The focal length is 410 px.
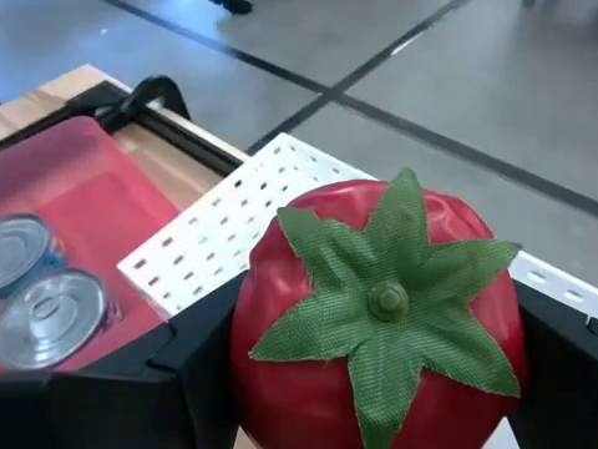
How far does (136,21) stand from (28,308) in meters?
2.862

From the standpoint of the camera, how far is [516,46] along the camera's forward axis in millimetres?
2093

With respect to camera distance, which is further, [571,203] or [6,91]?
[6,91]

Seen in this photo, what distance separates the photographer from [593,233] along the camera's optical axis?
1339 mm

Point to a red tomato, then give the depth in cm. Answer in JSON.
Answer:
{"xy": [378, 327], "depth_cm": 6.7}

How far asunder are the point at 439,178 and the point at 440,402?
1627 millimetres

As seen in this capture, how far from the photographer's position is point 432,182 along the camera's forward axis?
62.00 inches

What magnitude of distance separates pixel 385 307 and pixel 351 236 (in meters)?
0.013

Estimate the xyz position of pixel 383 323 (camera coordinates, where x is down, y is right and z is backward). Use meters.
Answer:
(0.017, 0.014, -0.067)

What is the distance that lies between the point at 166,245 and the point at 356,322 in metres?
0.205

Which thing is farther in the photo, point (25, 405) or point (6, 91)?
point (6, 91)

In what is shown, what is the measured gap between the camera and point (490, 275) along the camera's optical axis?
0.067 metres

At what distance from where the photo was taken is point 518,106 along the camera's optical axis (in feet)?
5.884

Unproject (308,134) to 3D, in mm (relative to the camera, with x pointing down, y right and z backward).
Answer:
(-407, 46, -1833)

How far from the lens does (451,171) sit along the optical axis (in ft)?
5.249

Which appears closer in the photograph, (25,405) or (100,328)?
(25,405)

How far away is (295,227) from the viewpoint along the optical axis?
73 mm

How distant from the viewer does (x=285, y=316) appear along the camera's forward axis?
6.8 cm
